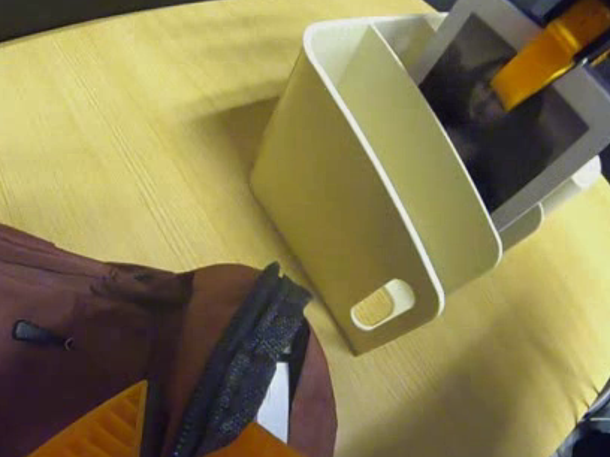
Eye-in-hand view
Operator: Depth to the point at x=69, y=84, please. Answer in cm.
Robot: 44.3cm
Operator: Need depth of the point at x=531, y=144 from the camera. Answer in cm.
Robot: 35.2cm
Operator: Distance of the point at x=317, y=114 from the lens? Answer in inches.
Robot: 13.5in
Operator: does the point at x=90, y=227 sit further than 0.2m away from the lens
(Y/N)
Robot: Y
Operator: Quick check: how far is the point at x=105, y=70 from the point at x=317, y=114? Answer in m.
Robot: 0.281m
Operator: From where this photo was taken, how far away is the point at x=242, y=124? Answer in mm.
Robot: 503mm
